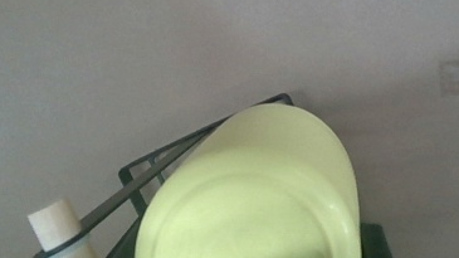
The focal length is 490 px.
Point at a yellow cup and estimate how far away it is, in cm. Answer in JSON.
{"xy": [248, 248], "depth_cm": 12.0}
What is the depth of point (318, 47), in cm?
32.3
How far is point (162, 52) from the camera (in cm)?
33.6
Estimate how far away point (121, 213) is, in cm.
34.8
